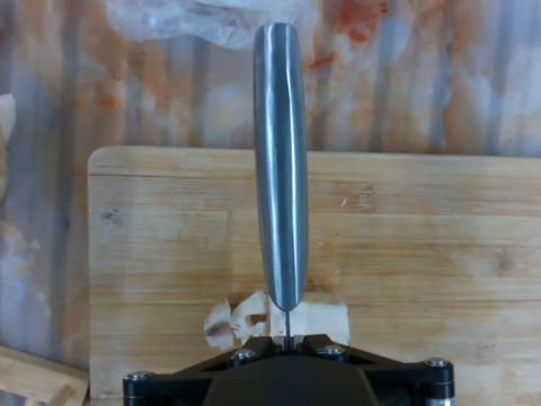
How far away from the viewer does the surface at (153,344) sit?
[A] 32.6 cm
[B] 68.0 cm
[C] 15.7 cm
Answer: [A]
Depth to the surface at (471,320), please.
[A] 33.5 cm
[B] 67.0 cm
Answer: [A]
Give the depth of the surface at (337,47) relative to the camera.
[A] 156.8 cm
[B] 33.5 cm
[C] 72.5 cm
Answer: [B]
Distance of the surface at (337,47) relative to the surface at (147,213)?
[A] 16.3 cm
[B] 6.8 cm
[C] 10.5 cm
[D] 25.3 cm
Answer: [A]
Quick sanity check: the surface at (335,109) more than 70 cm out from the camera?
[A] No
[B] Yes
Answer: [A]
How much distance separates the camera from the surface at (147,213)?
[A] 15.4 cm
[B] 32.0 cm
[C] 139.5 cm
[D] 66.9 cm
Answer: [B]
Does the surface at (152,161) sit beyond the 50 cm mark from the camera?
[A] Yes
[B] No
Answer: [B]
Roughly how far is the surface at (335,109) from the surface at (471,320) in the actual scene?
[A] 16.8 cm
[B] 24.4 cm
Answer: [A]
